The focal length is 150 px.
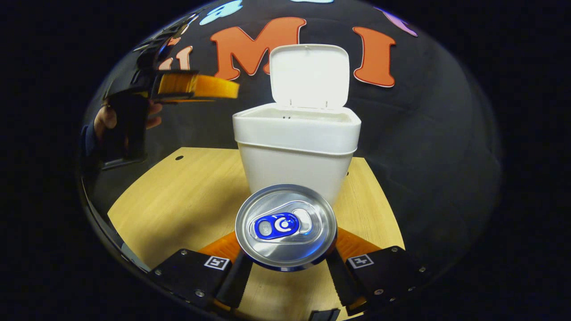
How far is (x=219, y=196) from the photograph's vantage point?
33.5 centimetres

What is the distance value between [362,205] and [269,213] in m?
0.268

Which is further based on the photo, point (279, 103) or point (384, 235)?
point (279, 103)

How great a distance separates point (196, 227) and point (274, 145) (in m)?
0.264

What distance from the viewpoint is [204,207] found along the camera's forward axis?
0.298m

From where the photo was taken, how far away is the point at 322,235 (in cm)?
8.7

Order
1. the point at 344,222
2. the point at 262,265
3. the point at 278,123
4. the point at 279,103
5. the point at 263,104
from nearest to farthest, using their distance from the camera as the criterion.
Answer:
the point at 262,265 → the point at 278,123 → the point at 344,222 → the point at 279,103 → the point at 263,104

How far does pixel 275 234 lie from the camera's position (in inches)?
3.49

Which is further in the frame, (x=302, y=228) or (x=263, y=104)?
(x=263, y=104)

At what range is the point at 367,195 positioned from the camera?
31.3cm

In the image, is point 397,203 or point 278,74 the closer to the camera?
point 278,74

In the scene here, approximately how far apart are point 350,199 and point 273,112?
28.7 cm

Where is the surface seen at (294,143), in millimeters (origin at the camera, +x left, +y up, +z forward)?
(-10, 30, 179)

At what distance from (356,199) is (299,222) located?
262 millimetres

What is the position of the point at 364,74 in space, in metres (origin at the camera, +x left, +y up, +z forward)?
(-0.241, 0.313, 0.306)

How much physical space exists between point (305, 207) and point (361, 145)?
0.491m

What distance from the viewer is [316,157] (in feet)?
0.602

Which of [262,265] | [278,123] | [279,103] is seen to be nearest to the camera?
[262,265]

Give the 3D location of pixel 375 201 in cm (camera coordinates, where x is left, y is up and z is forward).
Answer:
(-22.2, -10.4, 29.3)

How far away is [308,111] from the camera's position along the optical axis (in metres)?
0.294

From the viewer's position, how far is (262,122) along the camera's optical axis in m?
0.175

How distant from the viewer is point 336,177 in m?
0.198

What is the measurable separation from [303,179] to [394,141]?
1.514ft
